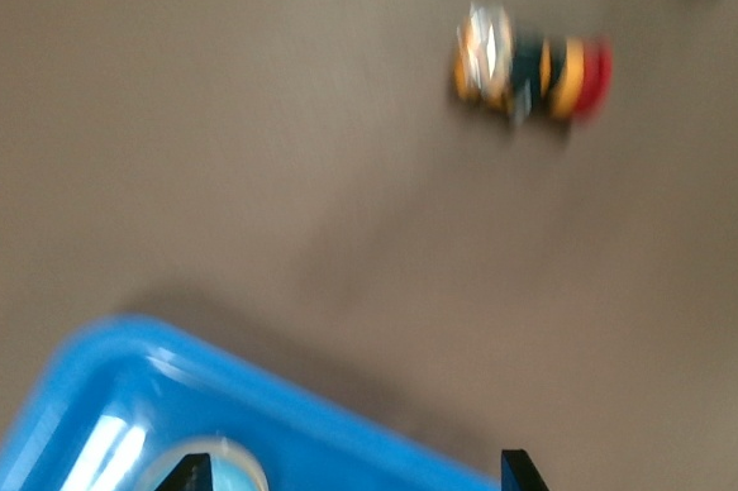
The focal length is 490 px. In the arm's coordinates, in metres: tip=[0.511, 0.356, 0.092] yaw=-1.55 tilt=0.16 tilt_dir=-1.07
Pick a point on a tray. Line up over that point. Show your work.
Tray: pixel (122, 381)
Spot straight below the gripper: (341, 386)
Error right in the image ≈ -0.107 m
Error up in the image ≈ 0.010 m
Image right, in the arm's axes = (cos(yaw), sin(yaw)) = (cos(-1.55), sin(-1.55)) = (0.021, -1.000)
Image up, in the arm's axes = (-sin(yaw), cos(yaw)) = (1.000, 0.021)
Move = error right · image right + error up · image up = -0.107 · (0.021, -1.000) + 0.010 · (1.000, 0.021) = (0.008, 0.107) m
Target = tip + move = (0.511, 0.356) + (0.008, 0.107) = (0.519, 0.463) m
Length of the move = √(0.008² + 0.107²) = 0.107 m
Lined up before the move (within 0.02 m)? 0.107 ≥ 0.02, so no
